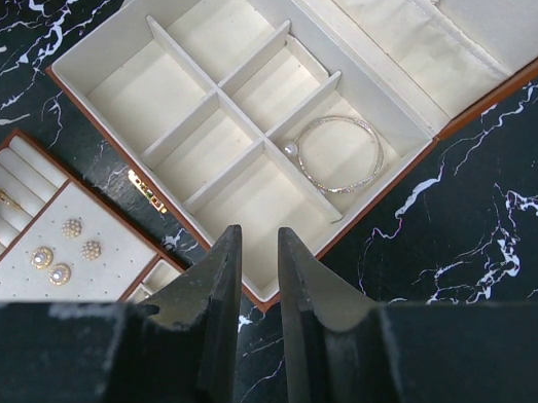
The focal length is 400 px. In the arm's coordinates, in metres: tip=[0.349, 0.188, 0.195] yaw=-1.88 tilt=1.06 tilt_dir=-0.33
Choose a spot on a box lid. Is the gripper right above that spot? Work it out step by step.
Box lid: pixel (516, 1)
Spot straight below the gripper: (253, 249)
Gap right in the picture: about 0.139 m
Gap up in the picture: about 0.125 m
Picture right, in the arm's axes = (cos(yaw), sin(yaw)) = (cos(-1.88), sin(-1.88)) = (-0.304, -0.953)
Picture up, in the arm's axes = (-sin(yaw), cos(yaw)) = (0.953, -0.304)
Move = gap right * picture right + gap up * picture up = 0.139 * (-0.304, -0.953) + 0.125 * (0.953, -0.304) = (0.077, -0.170) m
New position = tip + move = (0.349, 0.188) + (0.077, -0.170) = (0.426, 0.018) m
Length of the move = sqrt(0.077^2 + (-0.170)^2) = 0.187 m
Lined up (within 0.02 m)? 0.187 >= 0.02, so no
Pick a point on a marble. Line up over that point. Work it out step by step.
Marble: pixel (483, 222)
Spot straight below the gripper: (253, 249)
Gap right in the picture: about 0.195 m
Gap up in the picture: about 0.021 m
Picture right, in the arm's axes = (cos(yaw), sin(yaw)) = (cos(-1.88), sin(-1.88)) = (-0.304, -0.953)
Picture up, in the arm's axes = (-sin(yaw), cos(yaw)) = (0.953, -0.304)
Move = gap right * picture right + gap up * picture up = 0.195 * (-0.304, -0.953) + 0.021 * (0.953, -0.304) = (-0.039, -0.192) m
New position = tip + move = (0.349, 0.188) + (-0.039, -0.192) = (0.310, -0.004) m
Length of the move = sqrt((-0.039)^2 + (-0.192)^2) = 0.196 m
Lined up to begin with (within 0.02 m)? 0.196 >= 0.02, so no
